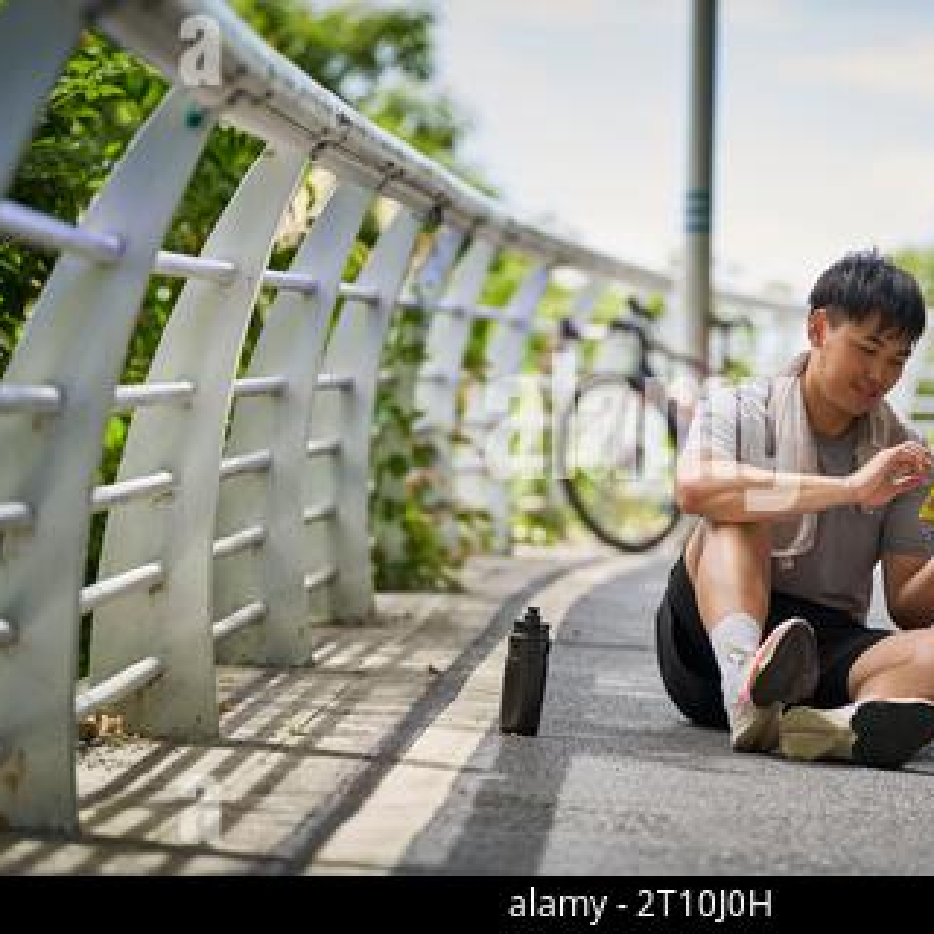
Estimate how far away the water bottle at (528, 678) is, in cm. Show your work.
Opposite edges: (532, 605), (517, 735)
True size ≈ 31.5 cm
Size in the image = √((532 - 517)² + (735 - 605)²) = 131 px
Focal length ≈ 2640 px
Depth = focal length · true size / size in the image = 2640 · 31.5 / 131 = 634.8 cm
